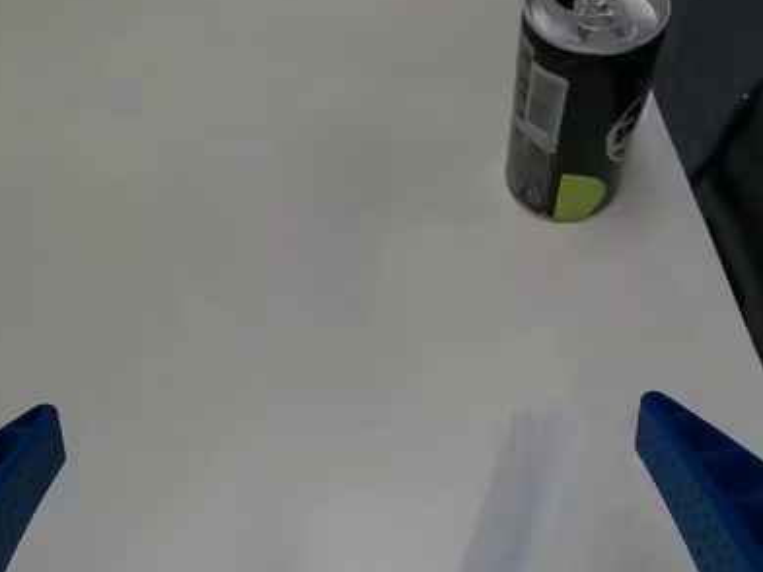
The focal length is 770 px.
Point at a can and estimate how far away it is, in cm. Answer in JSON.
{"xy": [584, 98], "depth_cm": 28.1}
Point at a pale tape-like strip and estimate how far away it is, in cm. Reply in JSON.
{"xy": [516, 514], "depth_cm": 27.4}
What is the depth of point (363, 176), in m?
0.374
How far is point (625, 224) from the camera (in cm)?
34.1
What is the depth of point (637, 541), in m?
0.264
